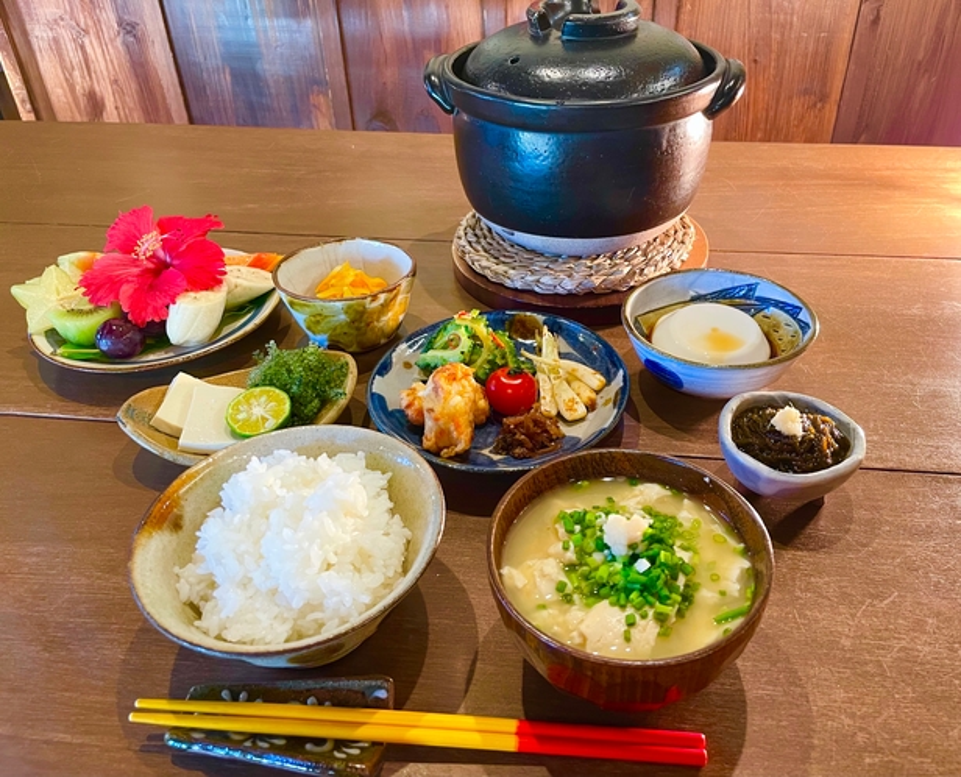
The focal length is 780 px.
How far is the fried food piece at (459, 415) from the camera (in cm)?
43.2
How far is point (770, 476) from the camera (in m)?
0.39
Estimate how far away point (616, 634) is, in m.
0.31
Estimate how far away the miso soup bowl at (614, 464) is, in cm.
29.1
